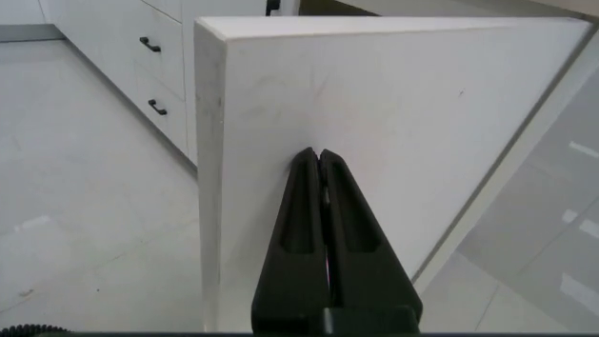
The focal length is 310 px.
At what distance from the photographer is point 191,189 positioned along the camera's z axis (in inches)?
42.36

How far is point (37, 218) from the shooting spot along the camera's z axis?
89.2 centimetres

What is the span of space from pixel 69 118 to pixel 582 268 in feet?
6.178

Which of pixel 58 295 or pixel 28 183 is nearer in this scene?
pixel 58 295

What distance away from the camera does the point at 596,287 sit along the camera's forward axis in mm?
846

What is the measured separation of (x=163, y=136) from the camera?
129.4 centimetres

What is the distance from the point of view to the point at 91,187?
101.9 cm

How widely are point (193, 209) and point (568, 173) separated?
1.067m

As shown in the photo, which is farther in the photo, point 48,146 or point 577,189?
point 48,146

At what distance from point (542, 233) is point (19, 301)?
4.464ft

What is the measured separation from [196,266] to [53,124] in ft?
3.105

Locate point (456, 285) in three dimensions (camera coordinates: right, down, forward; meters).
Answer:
(0.485, 0.362, 0.959)

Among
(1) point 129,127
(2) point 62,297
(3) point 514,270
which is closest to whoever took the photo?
(2) point 62,297

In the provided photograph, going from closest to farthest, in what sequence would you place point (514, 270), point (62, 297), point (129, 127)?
point (62, 297) → point (514, 270) → point (129, 127)

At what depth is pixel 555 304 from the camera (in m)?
0.924

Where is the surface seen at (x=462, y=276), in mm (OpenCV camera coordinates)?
(518, 346, 987)

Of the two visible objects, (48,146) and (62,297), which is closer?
(62,297)

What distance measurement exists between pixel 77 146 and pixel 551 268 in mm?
1650

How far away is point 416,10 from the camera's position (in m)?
0.413

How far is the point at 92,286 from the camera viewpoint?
29.99 inches

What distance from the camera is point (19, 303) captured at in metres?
0.704

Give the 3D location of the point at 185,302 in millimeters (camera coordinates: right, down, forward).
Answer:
(-288, 338, 774)

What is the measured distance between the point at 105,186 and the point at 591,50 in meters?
1.201
